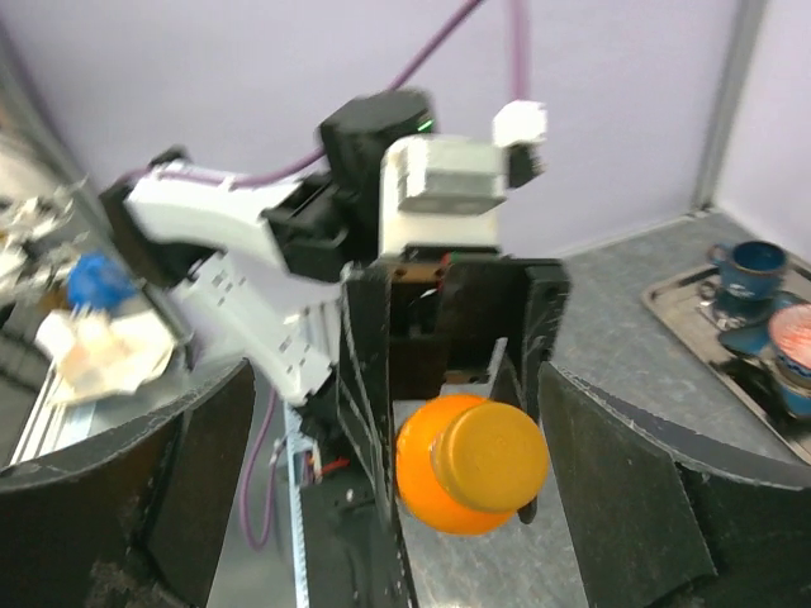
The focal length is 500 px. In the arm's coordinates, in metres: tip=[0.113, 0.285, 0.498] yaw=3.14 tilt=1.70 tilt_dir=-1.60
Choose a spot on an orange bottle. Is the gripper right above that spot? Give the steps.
Orange bottle: pixel (472, 462)
Spot straight below the gripper: (434, 501)
Error right in the image ≈ 0.018 m
Error up in the image ≈ -0.002 m
Image right, in the arm's axes = (cos(yaw), sin(yaw)) = (cos(3.14), sin(3.14)) = (-1.000, 0.002)
Image up, in the arm's axes = (-sin(yaw), cos(yaw)) = (-0.002, -1.000)
Move = error right × image right + error up × image up = 0.018 × (-1.000, 0.002) + (-0.002) × (-0.002, -1.000) = (-0.018, 0.002) m
Target = tip + move = (0.113, 0.285) + (-0.018, 0.002) = (0.095, 0.287) m
Distance to move = √((-0.018)² + 0.002²) = 0.018 m
Lined up (within 0.02 m)? 0.018 < 0.02, so yes
